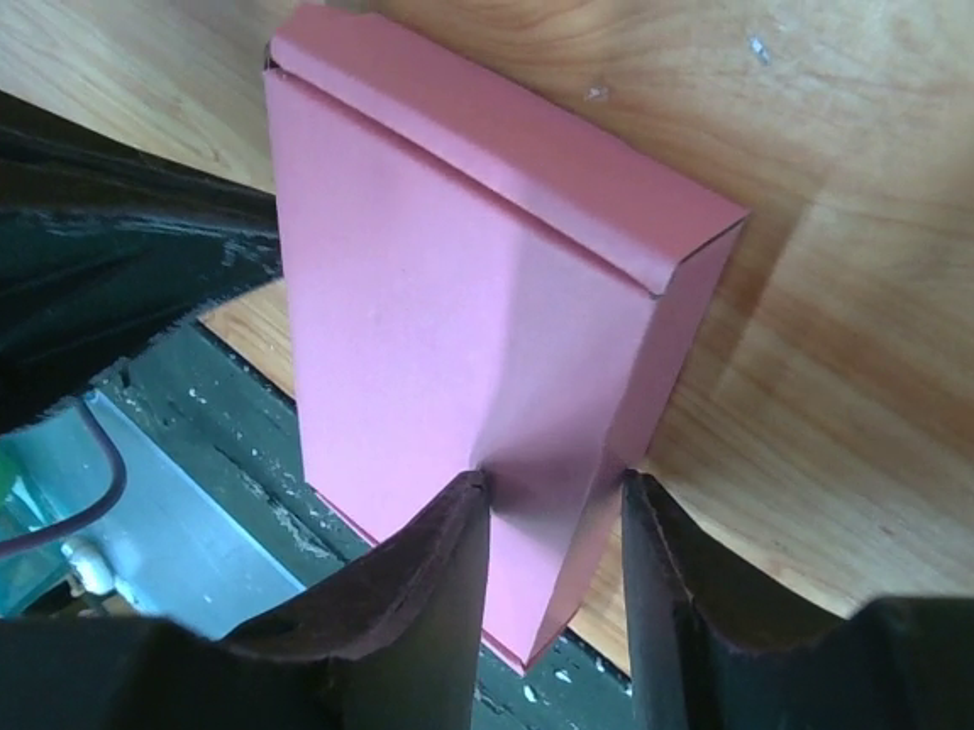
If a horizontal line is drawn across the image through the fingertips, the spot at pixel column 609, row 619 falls below it.
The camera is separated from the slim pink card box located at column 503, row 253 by 108 millimetres.
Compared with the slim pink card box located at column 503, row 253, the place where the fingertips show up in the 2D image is lower.
